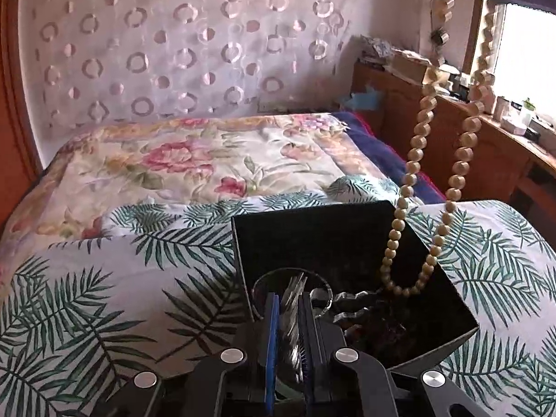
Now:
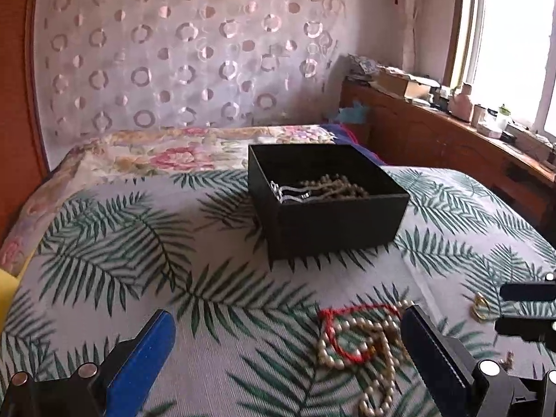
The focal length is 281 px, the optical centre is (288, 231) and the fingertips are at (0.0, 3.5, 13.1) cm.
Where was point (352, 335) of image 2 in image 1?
out of view
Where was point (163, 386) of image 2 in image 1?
out of view
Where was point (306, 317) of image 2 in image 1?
out of view
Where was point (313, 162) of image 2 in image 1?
[326, 232]
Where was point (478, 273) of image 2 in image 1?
[527, 389]
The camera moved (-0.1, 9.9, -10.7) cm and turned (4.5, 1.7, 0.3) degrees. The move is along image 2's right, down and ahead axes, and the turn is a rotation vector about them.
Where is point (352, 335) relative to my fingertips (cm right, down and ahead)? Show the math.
Match in image 1: out of view, so can't triangulate
Depth by eye ≈ 18.4 cm
Right of the camera ≈ 4.5 cm
Down from the camera ≈ 7.3 cm
Offset = (right, down, depth) - fingertips = (4.5, 7.3, 18.4) - (0.0, 3.5, 13.1) = (4.5, 3.8, 5.3) cm
Would closing now pinch that exact spot? no
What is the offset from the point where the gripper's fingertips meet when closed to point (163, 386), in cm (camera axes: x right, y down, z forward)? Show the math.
Match in image 1: out of view, so can't triangulate
Depth by eye ≈ 13.7 cm
Right of the camera ≈ -7.5 cm
Down from the camera ≈ 9.3 cm
Offset = (right, down, depth) - fingertips = (-7.5, 9.3, 13.7) - (0.0, 3.5, 13.1) = (-7.5, 5.8, 0.6) cm
Would closing now pinch that exact spot? no
